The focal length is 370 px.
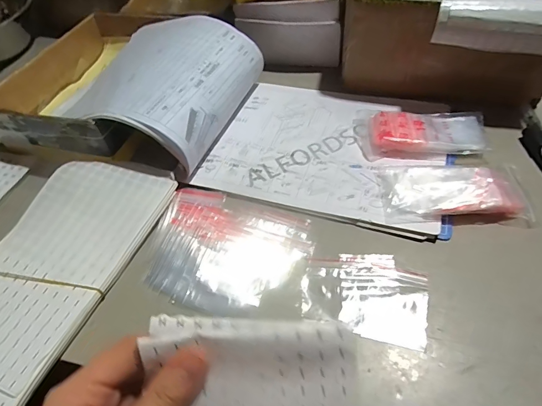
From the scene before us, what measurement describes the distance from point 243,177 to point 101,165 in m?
0.16

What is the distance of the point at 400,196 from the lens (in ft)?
1.21

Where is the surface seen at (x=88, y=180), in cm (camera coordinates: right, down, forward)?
(-19.5, -2.5, 39.2)

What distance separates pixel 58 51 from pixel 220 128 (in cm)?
28.0

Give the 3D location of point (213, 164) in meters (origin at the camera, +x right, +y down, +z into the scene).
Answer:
(-0.067, -0.045, 0.427)

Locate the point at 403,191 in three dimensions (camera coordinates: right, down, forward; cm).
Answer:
(13.4, -1.1, 37.0)

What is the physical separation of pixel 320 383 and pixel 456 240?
0.670 ft

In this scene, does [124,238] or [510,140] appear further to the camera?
[510,140]

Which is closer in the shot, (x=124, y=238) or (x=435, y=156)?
(x=124, y=238)

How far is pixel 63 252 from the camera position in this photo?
0.35m

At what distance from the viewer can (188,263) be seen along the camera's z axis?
340 millimetres

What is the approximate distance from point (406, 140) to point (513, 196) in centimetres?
11.5

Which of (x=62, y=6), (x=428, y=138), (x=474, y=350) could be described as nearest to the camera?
(x=474, y=350)

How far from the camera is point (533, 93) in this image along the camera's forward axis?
440mm

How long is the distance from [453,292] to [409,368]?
7.6cm

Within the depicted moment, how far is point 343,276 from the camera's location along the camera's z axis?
0.33 metres

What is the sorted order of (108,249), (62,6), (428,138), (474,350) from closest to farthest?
1. (474,350)
2. (108,249)
3. (428,138)
4. (62,6)

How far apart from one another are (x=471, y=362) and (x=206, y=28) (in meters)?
0.46

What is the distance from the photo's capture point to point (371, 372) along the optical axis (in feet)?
0.93

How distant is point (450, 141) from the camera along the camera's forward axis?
1.302 ft

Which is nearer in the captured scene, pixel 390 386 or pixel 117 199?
pixel 390 386

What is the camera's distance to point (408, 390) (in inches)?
10.63

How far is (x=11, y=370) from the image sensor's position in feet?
0.92
